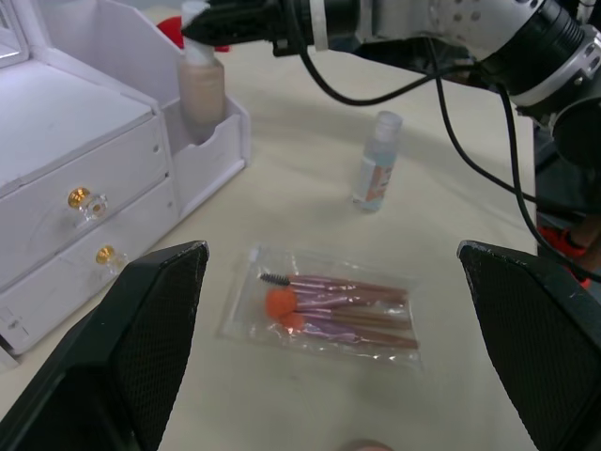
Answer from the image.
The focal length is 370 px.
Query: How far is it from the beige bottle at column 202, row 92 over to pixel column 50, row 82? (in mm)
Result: about 118 mm
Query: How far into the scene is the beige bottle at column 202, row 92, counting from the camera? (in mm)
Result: about 339 mm
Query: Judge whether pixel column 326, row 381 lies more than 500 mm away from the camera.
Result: no
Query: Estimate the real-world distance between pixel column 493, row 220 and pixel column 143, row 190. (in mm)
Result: about 338 mm
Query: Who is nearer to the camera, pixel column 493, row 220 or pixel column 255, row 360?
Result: pixel column 255, row 360
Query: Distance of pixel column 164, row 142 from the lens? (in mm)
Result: about 282 mm
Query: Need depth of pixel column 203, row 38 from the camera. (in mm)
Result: about 299 mm
